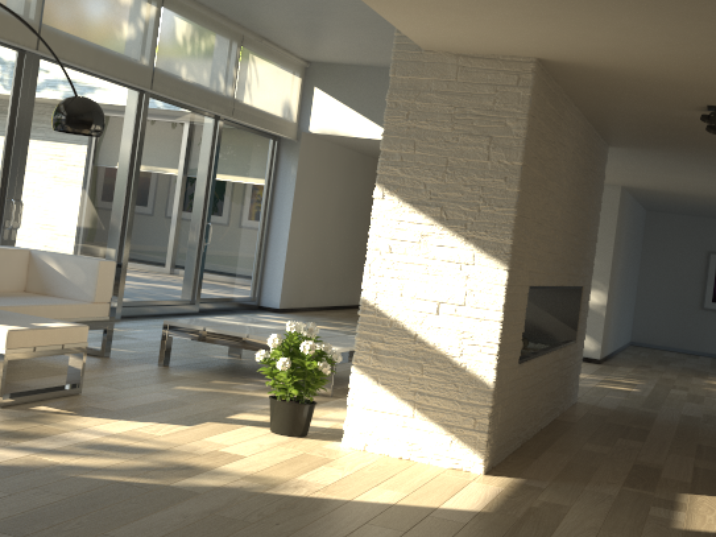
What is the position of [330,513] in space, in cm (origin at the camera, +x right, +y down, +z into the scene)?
(-10, 89, 433)

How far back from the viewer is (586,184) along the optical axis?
7.96 metres

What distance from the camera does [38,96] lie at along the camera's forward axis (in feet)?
28.7

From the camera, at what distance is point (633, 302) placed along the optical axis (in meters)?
17.0

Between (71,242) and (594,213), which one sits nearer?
(594,213)

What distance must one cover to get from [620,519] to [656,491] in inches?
32.8

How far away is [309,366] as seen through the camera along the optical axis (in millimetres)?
5795

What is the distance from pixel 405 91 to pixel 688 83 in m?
1.36

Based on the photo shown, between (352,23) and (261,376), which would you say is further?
(352,23)

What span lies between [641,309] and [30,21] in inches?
443

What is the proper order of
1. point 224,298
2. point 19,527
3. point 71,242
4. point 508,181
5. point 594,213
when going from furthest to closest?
point 224,298 > point 71,242 > point 594,213 > point 508,181 > point 19,527

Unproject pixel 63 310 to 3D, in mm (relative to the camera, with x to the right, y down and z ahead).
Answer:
(-1828, 264, 7180)

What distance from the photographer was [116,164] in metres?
10.1

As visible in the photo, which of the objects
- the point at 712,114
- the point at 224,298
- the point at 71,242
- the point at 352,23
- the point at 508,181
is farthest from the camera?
the point at 224,298

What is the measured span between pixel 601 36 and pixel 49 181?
18.0ft

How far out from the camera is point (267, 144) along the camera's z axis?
45.3 ft

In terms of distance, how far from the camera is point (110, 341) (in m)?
7.80

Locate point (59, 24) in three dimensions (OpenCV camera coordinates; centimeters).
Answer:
(-229, -188, 877)

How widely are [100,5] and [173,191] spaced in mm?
2522

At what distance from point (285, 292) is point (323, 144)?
6.60 ft

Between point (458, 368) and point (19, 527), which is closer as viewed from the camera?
point (19, 527)

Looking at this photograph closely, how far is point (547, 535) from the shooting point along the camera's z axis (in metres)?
4.52

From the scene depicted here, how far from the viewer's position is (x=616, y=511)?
16.9ft
